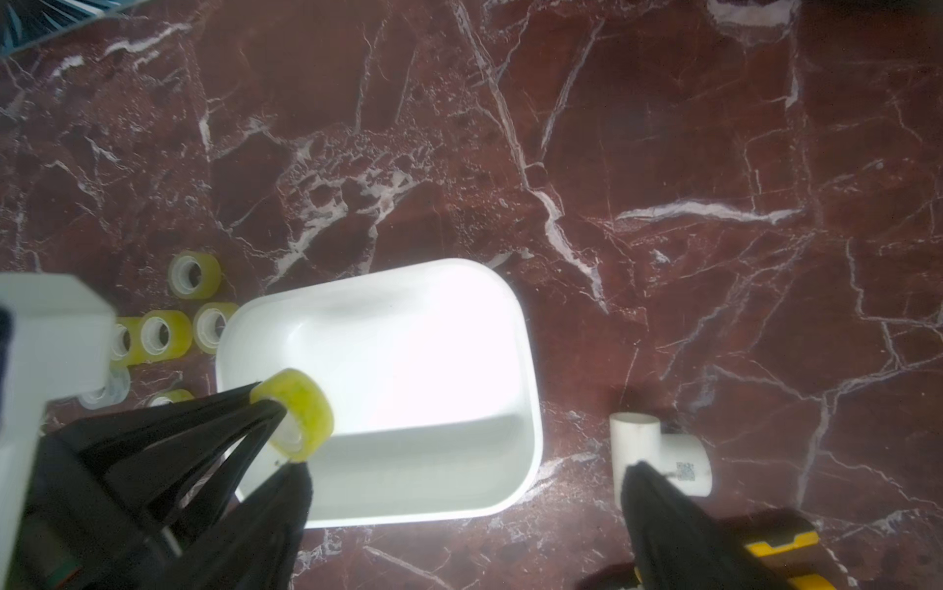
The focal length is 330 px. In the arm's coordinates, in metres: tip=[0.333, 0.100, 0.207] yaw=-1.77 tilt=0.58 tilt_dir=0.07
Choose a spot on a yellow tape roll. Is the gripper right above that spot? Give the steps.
Yellow tape roll: pixel (306, 427)
Going straight down, the gripper lands at: (503, 375)
Error right in the image: about -0.101 m
Error up in the image: about -0.012 m
Image right, in the arm's axes = (cos(yaw), sin(yaw)) = (cos(-1.77), sin(-1.77)) = (-0.198, -0.980)
Image up, in the arm's axes = (-sin(yaw), cos(yaw)) = (0.980, -0.198)
Move = error right * image right + error up * image up = -0.101 * (-0.198, -0.980) + (-0.012) * (0.980, -0.198) = (0.008, 0.101) m
Goal = tip + move = (0.333, 0.100) + (0.008, 0.101) = (0.341, 0.201) m
Length of the move = sqrt(0.008^2 + 0.101^2) = 0.101 m
Lined up (within 0.02 m)? 0.101 >= 0.02, so no
